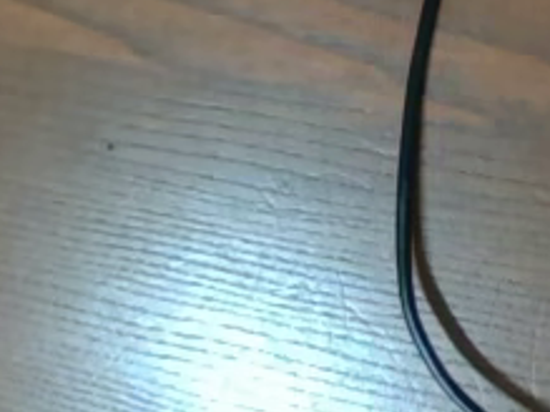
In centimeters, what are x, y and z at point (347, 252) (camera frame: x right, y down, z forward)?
(2.3, 1.4, 25.9)

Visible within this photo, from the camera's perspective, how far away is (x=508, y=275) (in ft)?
0.82

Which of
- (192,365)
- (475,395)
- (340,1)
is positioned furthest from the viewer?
(192,365)

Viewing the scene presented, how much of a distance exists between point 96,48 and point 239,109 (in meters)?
0.05

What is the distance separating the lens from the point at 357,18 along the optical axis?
24.0 cm

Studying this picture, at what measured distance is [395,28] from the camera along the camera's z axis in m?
0.24

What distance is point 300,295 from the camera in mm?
267

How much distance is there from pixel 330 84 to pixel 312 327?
0.261ft

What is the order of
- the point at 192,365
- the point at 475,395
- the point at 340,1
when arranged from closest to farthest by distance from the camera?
1. the point at 340,1
2. the point at 475,395
3. the point at 192,365

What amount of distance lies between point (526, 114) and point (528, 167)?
0.02 meters

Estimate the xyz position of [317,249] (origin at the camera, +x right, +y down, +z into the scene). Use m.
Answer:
(0.014, 0.014, 0.262)

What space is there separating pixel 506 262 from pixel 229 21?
11.2 centimetres

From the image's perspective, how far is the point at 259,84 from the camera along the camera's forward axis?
0.827ft

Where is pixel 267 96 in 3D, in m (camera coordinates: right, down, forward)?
(-0.002, -0.034, 0.252)

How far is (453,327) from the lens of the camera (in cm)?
25.7

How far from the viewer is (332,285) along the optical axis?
263 mm

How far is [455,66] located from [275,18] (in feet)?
0.18

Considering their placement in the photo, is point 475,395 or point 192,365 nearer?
point 475,395

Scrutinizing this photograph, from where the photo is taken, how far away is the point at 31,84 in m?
0.27

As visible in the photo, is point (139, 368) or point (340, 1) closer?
point (340, 1)

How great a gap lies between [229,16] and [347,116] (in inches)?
1.89

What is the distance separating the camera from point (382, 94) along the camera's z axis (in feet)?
0.80
